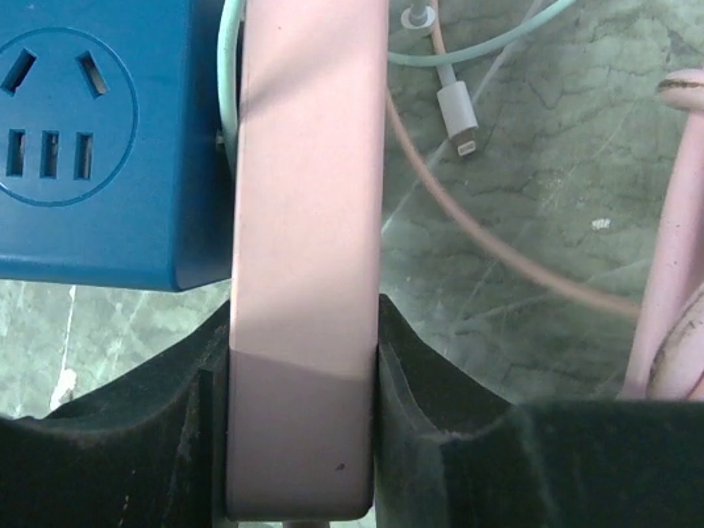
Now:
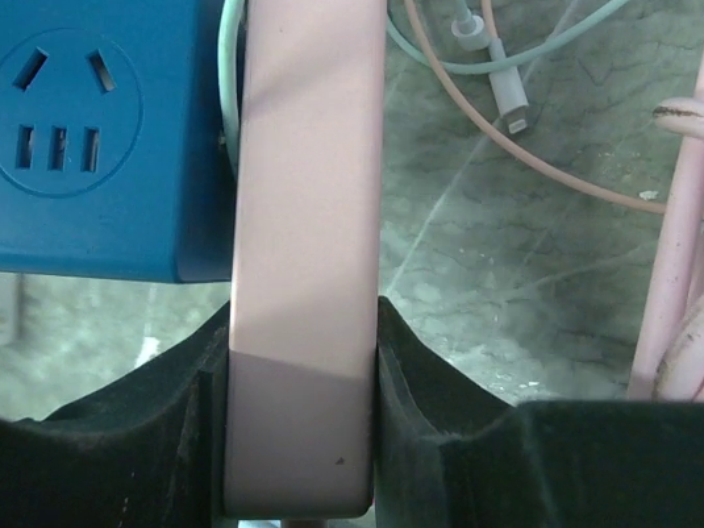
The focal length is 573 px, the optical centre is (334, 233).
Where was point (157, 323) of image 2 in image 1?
[73, 354]
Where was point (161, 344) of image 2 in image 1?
[79, 376]
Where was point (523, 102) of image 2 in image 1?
[472, 123]
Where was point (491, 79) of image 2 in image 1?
[439, 98]
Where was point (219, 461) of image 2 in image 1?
on the gripper
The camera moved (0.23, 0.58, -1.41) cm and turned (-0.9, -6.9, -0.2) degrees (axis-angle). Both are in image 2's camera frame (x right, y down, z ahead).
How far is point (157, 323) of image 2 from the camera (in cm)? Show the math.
In image 1: (73, 354)
Lens distortion: small
With the camera's turn undone = (73, 354) rotated by (0.9, 6.9, 0.2) degrees = (153, 339)
Disparity in y = 339 − 323 = 16 px
Pixels from centre = 339 − 233 = 106 px
Depth = (focal length × move down − pixels from centre × move ahead) ÷ disparity = (573 × 0.58 − 106 × (-1.41)) ÷ 16 = (332.34 − (-149.46)) ÷ 16 = 481.8 ÷ 16 = 30.1 cm
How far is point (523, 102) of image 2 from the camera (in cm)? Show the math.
In image 1: (472, 123)
Lens distortion: small
With the camera's turn undone = (472, 123) rotated by (0.9, 6.9, 0.2) degrees = (549, 110)
Disparity in x = 549 − 523 = 26 px
Pixels from centre = 549 − 334 = 215 px
Depth = (focal length × move right − pixels from centre × move ahead) ÷ disparity = (573 × 0.23 − 215 × (-1.41)) ÷ 26 = (131.79 − (-303.15)) ÷ 26 = 434.94 ÷ 26 = 16.7 cm
